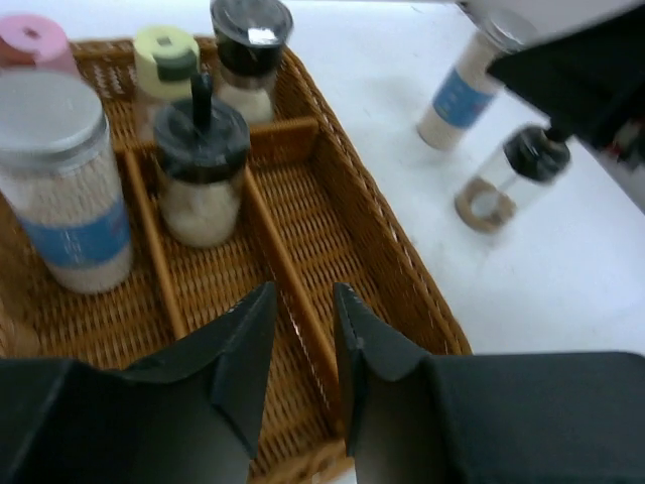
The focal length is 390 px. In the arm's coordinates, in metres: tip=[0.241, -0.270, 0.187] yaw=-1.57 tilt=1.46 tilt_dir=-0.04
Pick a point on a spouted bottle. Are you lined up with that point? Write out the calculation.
Spouted bottle: pixel (202, 171)
Going straight down, the gripper lands at: (244, 392)
Error right in the picture ≈ -0.051 m
Error up in the picture ≈ 0.110 m
Picture right, in the arm's axes = (cos(yaw), sin(yaw)) = (cos(-1.57), sin(-1.57)) = (0.001, -1.000)
Picture up, in the arm's axes = (-sin(yaw), cos(yaw)) = (1.000, 0.001)
Move = error right × picture right + error up × picture up = -0.051 × (0.001, -1.000) + 0.110 × (1.000, 0.001) = (0.110, 0.051) m
Goal = tip + move = (0.241, -0.270) + (0.110, 0.051) = (0.351, -0.219) m
Length of the move = √(0.110² + 0.051²) = 0.121 m
Lined up (within 0.02 m)? 0.121 ≥ 0.02, so no
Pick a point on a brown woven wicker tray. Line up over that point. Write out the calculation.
Brown woven wicker tray: pixel (403, 291)
Going straight down, the gripper lands at: (244, 392)
Error right in the picture ≈ 0.120 m
Error up in the picture ≈ 0.079 m
Picture right, in the arm's axes = (cos(yaw), sin(yaw)) = (cos(-1.57), sin(-1.57)) = (0.001, -1.000)
Picture up, in the arm's axes = (-sin(yaw), cos(yaw)) = (1.000, 0.001)
Move = error right × picture right + error up × picture up = 0.120 × (0.001, -1.000) + 0.079 × (1.000, 0.001) = (0.079, -0.120) m
Goal = tip + move = (0.241, -0.270) + (0.079, -0.120) = (0.320, -0.390) m
Length of the move = √(0.079² + (-0.120)²) = 0.144 m
Already lined up (within 0.02 m)? 0.144 ≥ 0.02, so no
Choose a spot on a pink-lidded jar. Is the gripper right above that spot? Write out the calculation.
Pink-lidded jar: pixel (35, 40)
Going straight down, the gripper lands at: (244, 392)
Error right in the picture ≈ -0.172 m
Error up in the picture ≈ 0.191 m
Picture right, in the arm's axes = (cos(yaw), sin(yaw)) = (cos(-1.57), sin(-1.57)) = (0.001, -1.000)
Picture up, in the arm's axes = (-sin(yaw), cos(yaw)) = (1.000, 0.001)
Move = error right × picture right + error up × picture up = -0.172 × (0.001, -1.000) + 0.191 × (1.000, 0.001) = (0.191, 0.172) m
Goal = tip + move = (0.241, -0.270) + (0.191, 0.172) = (0.432, -0.098) m
Length of the move = √(0.191² + 0.172²) = 0.257 m
Lined up (within 0.02 m)? 0.257 ≥ 0.02, so no
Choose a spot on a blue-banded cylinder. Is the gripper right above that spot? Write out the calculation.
Blue-banded cylinder: pixel (462, 97)
Going straight down, the gripper lands at: (244, 392)
Error right in the picture ≈ 0.198 m
Error up in the picture ≈ 0.304 m
Picture right, in the arm's axes = (cos(yaw), sin(yaw)) = (cos(-1.57), sin(-1.57)) = (0.001, -1.000)
Picture up, in the arm's axes = (-sin(yaw), cos(yaw)) = (1.000, 0.001)
Move = error right × picture right + error up × picture up = 0.198 × (0.001, -1.000) + 0.304 × (1.000, 0.001) = (0.304, -0.198) m
Goal = tip + move = (0.241, -0.270) + (0.304, -0.198) = (0.545, -0.468) m
Length of the move = √(0.304² + (-0.198)²) = 0.363 m
Lined up (within 0.02 m)? 0.363 ≥ 0.02, so no
